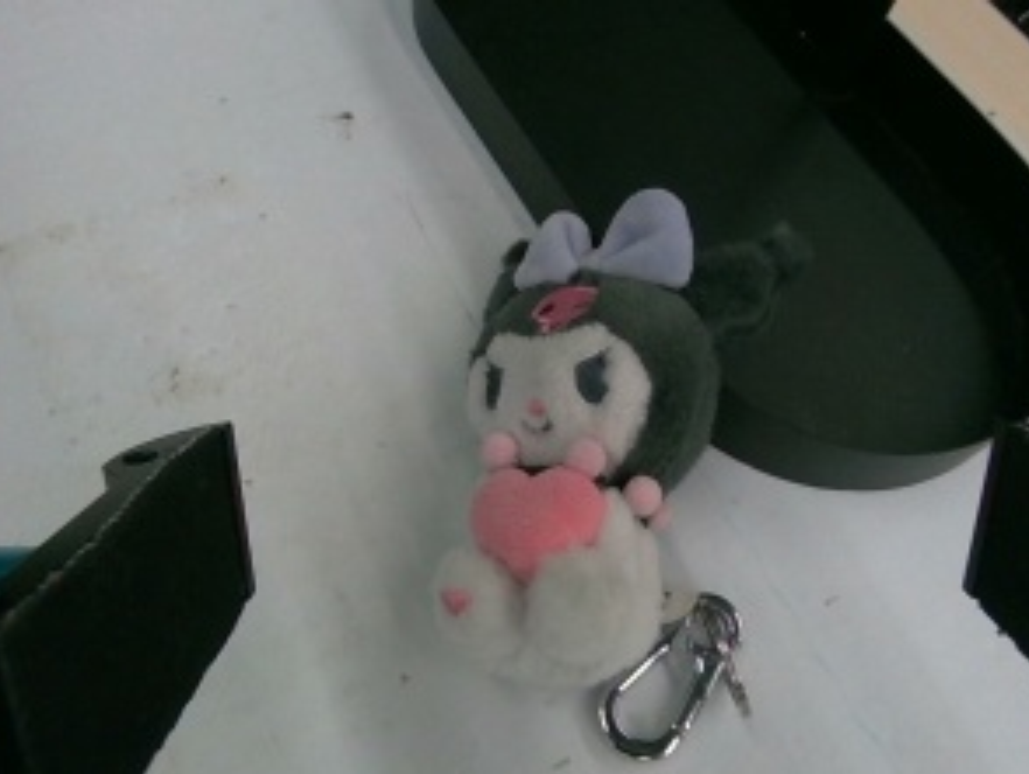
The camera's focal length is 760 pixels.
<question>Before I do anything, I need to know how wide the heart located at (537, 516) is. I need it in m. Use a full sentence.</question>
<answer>The heart located at (537, 516) measures 0.027 m across.</answer>
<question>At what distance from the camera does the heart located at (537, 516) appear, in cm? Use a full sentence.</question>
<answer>The heart located at (537, 516) is at a depth of 16.2 cm.</answer>
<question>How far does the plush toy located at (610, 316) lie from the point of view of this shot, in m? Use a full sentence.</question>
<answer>The plush toy located at (610, 316) is at a depth of 0.180 m.</answer>
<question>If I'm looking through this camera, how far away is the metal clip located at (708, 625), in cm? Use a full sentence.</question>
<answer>Measured from the camera, the metal clip located at (708, 625) is 20.6 cm away.</answer>
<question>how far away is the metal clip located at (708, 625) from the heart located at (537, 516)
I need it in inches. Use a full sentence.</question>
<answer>The estimated distance from the metal clip located at (708, 625) to the heart located at (537, 516) is 2.9 in.</answer>
